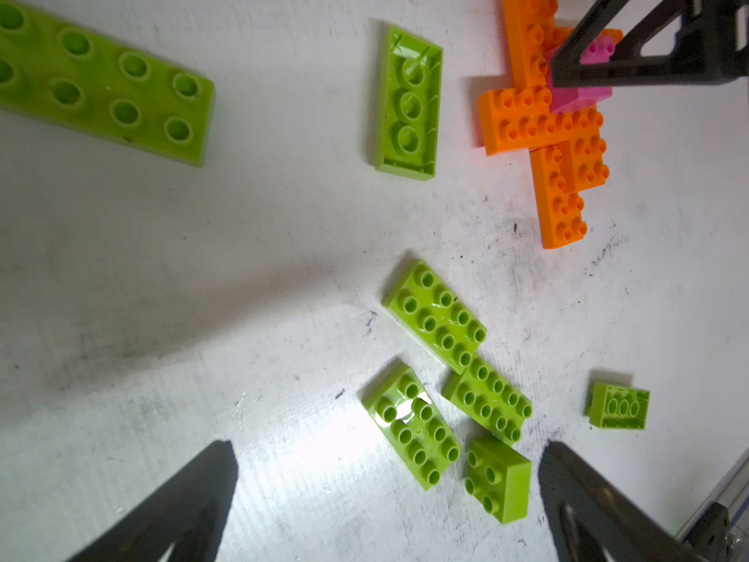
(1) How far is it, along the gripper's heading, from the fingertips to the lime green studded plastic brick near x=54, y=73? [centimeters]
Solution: 6.0 cm
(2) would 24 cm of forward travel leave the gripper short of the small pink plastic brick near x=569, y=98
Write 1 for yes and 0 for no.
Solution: 0
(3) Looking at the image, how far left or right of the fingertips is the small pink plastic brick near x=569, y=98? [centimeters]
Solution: Right: 10.8 cm
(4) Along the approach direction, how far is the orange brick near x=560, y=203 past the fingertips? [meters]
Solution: 0.144 m
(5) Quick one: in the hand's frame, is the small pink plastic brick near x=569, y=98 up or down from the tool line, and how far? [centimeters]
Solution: Up: 9.4 cm
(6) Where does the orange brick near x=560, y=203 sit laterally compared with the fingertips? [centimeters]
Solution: Right: 11.4 cm
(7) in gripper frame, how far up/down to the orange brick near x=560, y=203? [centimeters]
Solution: Up: 3.7 cm
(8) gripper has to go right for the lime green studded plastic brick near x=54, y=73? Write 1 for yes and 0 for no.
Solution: 0
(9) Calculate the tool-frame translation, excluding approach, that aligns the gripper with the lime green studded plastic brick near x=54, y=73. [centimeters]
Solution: Left: 11.1 cm, then up: 9.9 cm
